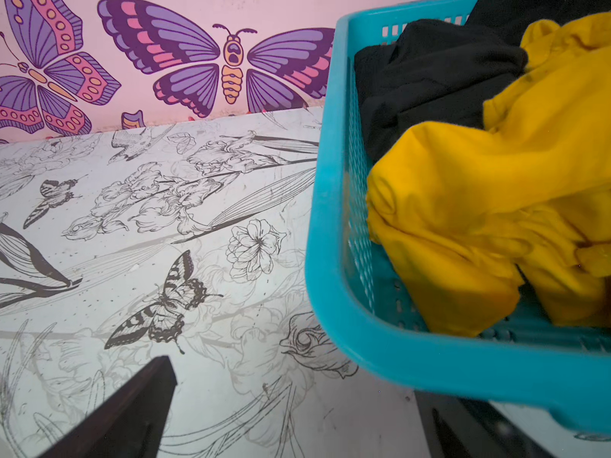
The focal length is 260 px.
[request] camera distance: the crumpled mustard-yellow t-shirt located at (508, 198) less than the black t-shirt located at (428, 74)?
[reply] yes
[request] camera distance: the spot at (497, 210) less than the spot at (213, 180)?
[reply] yes
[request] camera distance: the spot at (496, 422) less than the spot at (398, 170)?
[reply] yes
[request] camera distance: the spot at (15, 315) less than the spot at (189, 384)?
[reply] no
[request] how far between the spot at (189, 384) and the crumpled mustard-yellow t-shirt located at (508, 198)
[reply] 207 mm
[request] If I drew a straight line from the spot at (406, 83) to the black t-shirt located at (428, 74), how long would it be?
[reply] 16 mm
